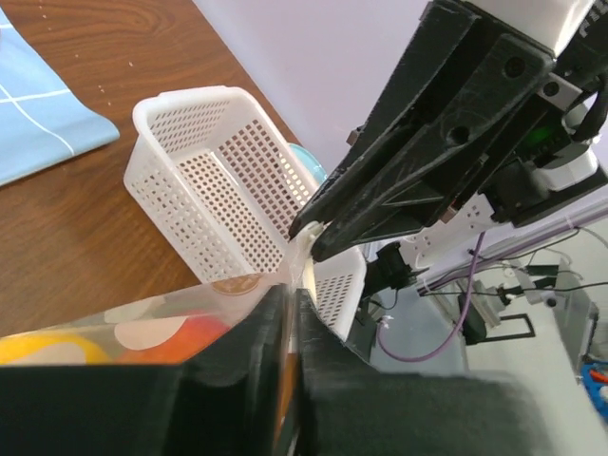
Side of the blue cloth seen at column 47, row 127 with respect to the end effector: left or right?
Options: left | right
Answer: left
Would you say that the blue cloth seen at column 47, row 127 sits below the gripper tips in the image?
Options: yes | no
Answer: no
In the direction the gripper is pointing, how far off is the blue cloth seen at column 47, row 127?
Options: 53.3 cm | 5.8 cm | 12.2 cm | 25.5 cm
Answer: 25.5 cm
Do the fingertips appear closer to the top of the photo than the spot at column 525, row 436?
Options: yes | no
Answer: yes
